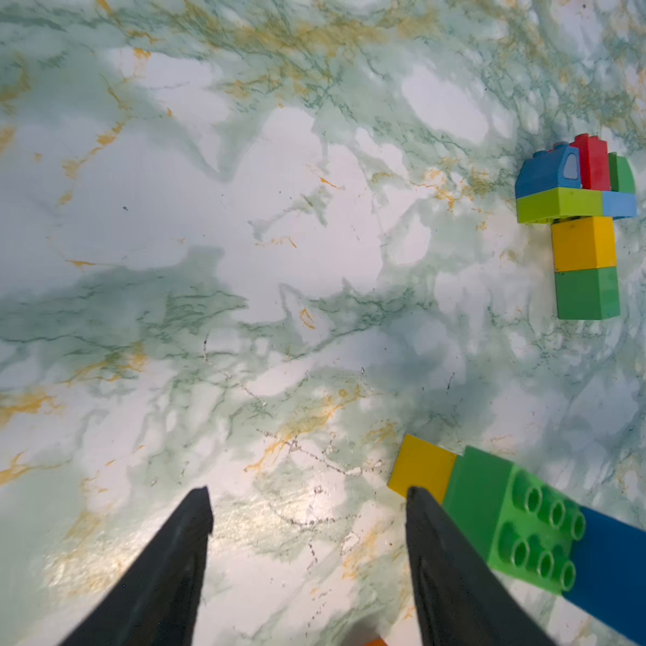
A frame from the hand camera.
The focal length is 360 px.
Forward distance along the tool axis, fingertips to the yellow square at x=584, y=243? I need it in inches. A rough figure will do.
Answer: Approximately 9 in
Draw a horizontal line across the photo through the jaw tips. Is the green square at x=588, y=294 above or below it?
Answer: Above
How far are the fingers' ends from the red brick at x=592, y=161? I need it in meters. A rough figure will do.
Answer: Approximately 0.34 m
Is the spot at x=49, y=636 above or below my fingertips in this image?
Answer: Below
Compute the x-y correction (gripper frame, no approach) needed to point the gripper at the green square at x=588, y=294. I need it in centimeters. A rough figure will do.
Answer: Right by 23 cm and down by 4 cm
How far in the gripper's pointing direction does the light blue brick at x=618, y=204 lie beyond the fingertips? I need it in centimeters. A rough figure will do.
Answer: Approximately 24 cm
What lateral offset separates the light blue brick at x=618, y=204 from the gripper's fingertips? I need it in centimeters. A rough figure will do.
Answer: Right by 27 cm
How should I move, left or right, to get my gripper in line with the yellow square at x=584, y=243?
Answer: Right
